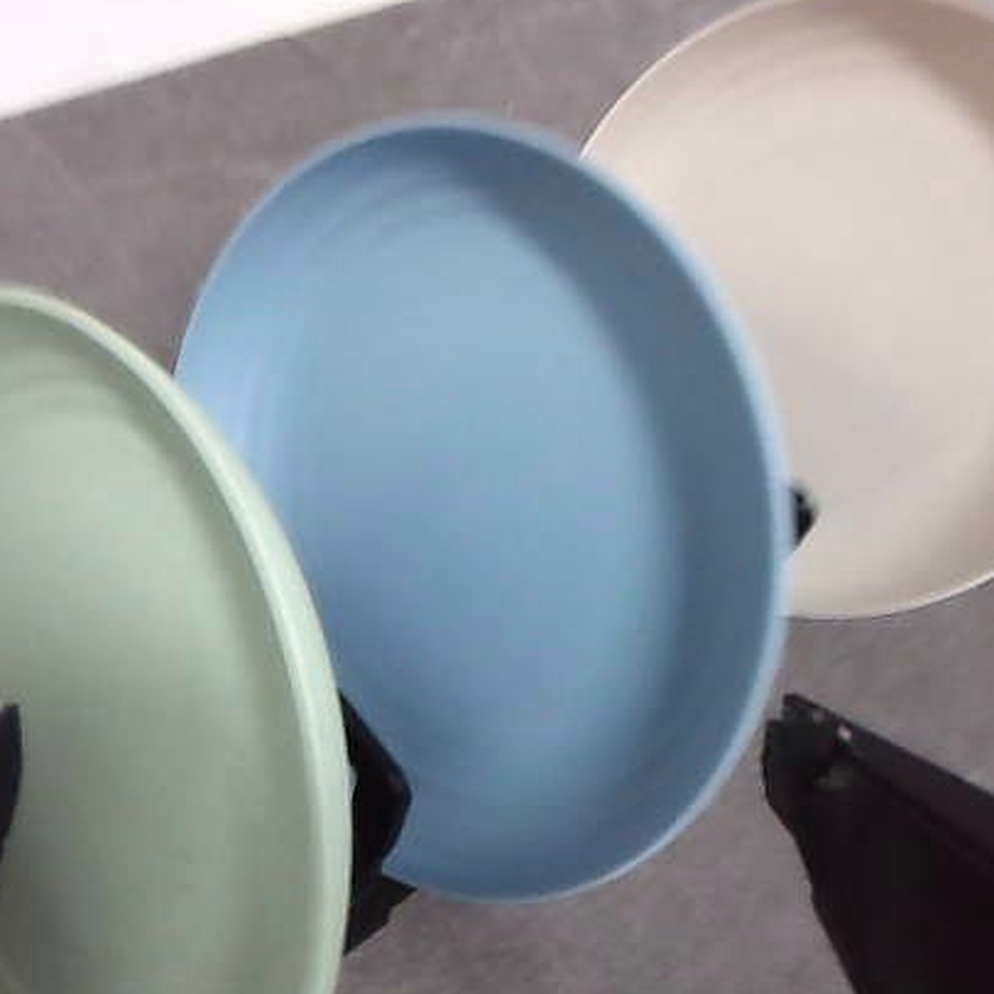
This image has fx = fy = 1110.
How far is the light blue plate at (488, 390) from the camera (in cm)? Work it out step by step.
Physical span ≈ 18.9 cm
Edge pixels: (366, 132), (665, 840)
Span in pixels = √((665 - 366)² + (840 - 132)²) = 769 px
Distance from the camera = focal length × physical span / span in pixels = 1110 × 18.9 / 769 = 27.3 cm
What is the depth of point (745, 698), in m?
0.23
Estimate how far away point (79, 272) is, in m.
0.49
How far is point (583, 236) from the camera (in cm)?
25.7
